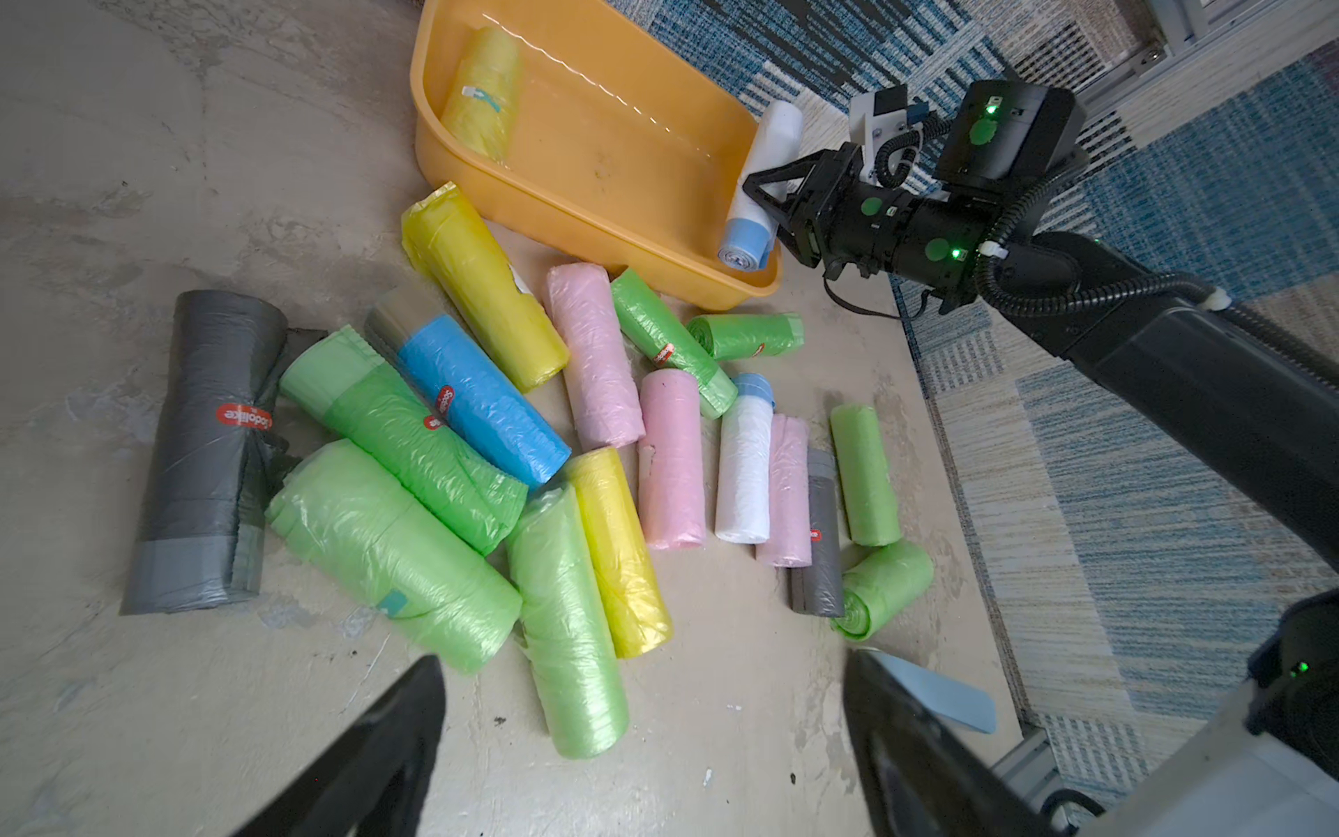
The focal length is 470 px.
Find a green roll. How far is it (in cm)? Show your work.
Pixel: (346, 515)
Opposite edges: (294, 470), (497, 650)
Size in pixels = √((497 − 294)² + (650 − 470)²) = 271 px
True size ≈ 13.2 cm
Depth = focal length × true size / size in pixels = 470 × 13.2 / 271 = 22.9 cm
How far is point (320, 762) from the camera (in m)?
0.07
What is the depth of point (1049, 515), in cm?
62.2
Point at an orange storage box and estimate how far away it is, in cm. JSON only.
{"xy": [630, 137], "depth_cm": 50.0}
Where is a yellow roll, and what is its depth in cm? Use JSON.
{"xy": [625, 573], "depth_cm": 31.1}
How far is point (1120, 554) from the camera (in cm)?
56.5
